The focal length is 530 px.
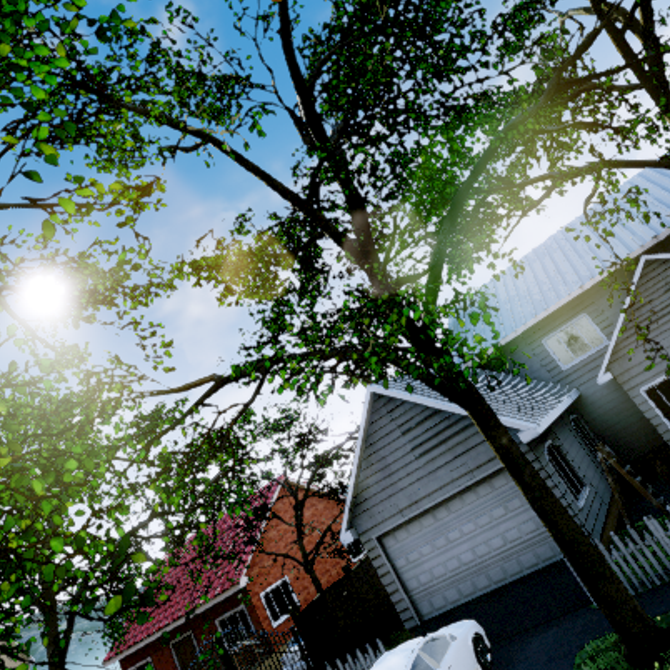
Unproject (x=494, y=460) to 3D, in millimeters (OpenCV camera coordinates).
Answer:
(4233, 3225, 15137)

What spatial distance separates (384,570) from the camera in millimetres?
16962

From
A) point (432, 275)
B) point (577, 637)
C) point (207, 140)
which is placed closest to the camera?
point (207, 140)

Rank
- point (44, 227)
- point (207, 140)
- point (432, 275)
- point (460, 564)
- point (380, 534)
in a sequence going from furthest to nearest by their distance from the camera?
point (380, 534)
point (460, 564)
point (432, 275)
point (207, 140)
point (44, 227)

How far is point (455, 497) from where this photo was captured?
1586 centimetres

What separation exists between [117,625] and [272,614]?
20.8 ft

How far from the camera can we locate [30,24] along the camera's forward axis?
12.1 ft

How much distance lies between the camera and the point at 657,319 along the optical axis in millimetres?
17296

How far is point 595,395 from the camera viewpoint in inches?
830

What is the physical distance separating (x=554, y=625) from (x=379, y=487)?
562 cm

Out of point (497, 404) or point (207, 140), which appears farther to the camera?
point (497, 404)

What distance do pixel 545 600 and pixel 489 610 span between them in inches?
64.5

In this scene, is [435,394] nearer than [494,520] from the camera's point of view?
No

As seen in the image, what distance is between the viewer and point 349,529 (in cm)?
1749

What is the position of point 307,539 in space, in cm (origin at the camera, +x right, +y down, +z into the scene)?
(-148, 1011, 2894)

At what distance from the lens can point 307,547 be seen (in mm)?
28617

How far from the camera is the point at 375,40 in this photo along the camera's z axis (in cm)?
1138

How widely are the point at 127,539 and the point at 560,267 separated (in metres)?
22.5

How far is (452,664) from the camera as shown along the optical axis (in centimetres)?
1166

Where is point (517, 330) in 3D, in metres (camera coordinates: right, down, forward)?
(7.23, -0.34, 21.77)

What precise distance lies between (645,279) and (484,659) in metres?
12.0

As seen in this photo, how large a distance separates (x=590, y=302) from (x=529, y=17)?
36.1ft

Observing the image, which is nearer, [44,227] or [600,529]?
[44,227]
